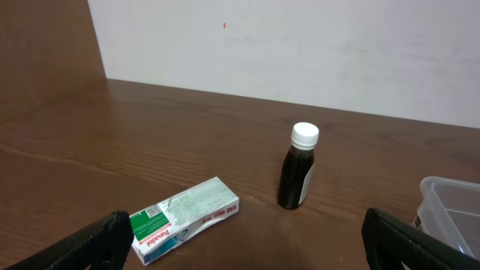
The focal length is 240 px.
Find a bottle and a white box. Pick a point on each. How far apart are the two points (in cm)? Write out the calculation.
Bottle: pixel (301, 169), depth: about 28.6 cm
White box: pixel (184, 217), depth: about 26.2 cm
Offset across the image: about 14.1 cm
Depth offset = 28.6 - 26.2 = 2.4 cm
Total distance = sqrt(offset across the image^2 + depth offset^2) = sqrt(14.1^2 + 2.4^2) = 14.3 cm
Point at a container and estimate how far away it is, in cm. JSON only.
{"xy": [450, 199], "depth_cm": 21.6}
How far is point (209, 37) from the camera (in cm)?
57.3
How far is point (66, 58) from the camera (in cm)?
57.3
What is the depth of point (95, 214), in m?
0.298
